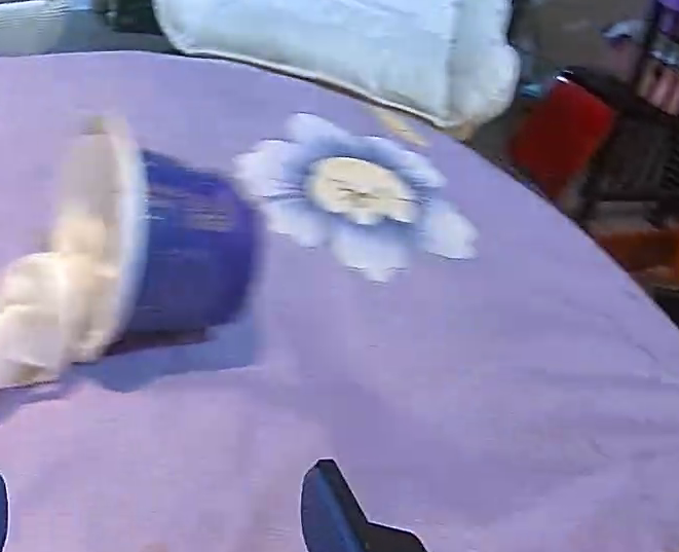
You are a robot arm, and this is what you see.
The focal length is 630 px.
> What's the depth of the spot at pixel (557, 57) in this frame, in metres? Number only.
2.73
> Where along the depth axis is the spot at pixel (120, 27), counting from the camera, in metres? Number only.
2.01
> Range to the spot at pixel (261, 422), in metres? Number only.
0.23
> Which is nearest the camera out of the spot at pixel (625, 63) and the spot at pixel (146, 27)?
spot at pixel (625, 63)
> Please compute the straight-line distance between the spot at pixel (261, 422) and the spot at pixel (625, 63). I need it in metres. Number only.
1.68
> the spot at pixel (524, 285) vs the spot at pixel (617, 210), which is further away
spot at pixel (617, 210)
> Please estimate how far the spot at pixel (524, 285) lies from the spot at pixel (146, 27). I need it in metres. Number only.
2.05
